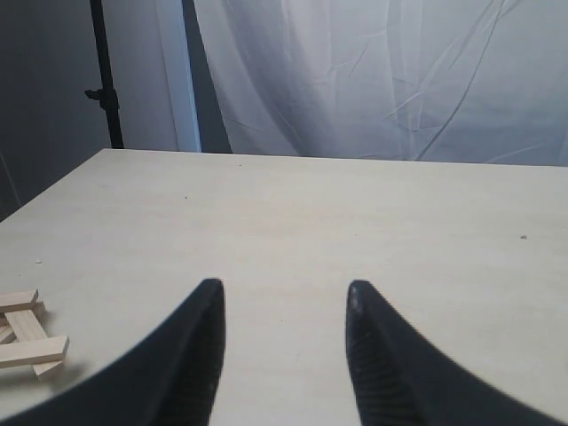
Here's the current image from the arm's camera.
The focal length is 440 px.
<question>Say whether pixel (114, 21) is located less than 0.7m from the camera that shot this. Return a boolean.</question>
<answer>false</answer>
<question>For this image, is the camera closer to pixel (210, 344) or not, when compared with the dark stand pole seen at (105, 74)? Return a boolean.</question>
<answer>true</answer>
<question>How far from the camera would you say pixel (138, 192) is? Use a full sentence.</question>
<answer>Measured from the camera, pixel (138, 192) is 0.597m away.</answer>
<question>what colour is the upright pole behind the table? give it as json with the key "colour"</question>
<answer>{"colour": "black"}</answer>
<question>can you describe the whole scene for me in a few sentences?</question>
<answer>a pale, mostly bare tabletop fills most of the view, with a few flat light wooden pieces joined together at the left edge. two dark, blurry gripper fingers poke up from the bottom. behind the table there's a wrinkled pale sheet hanging across the back and a black pole on the left.</answer>
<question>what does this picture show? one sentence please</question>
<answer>a robot gripper's two dark fingers in front of a nearly empty light table, with some flat wooden pieces at the left edge and a pale sheet hanging behind.</answer>
